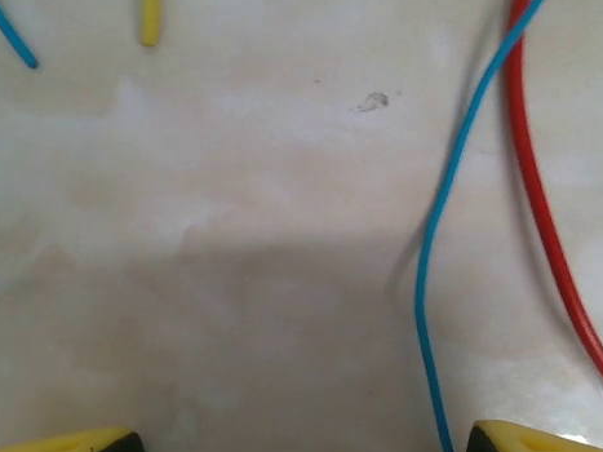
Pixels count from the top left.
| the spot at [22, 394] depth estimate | 3.3 in |
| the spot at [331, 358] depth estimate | 3.6 in |
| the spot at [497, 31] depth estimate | 3.8 in |
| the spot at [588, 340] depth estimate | 3.7 in |
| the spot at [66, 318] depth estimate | 3.4 in |
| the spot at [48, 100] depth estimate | 3.4 in |
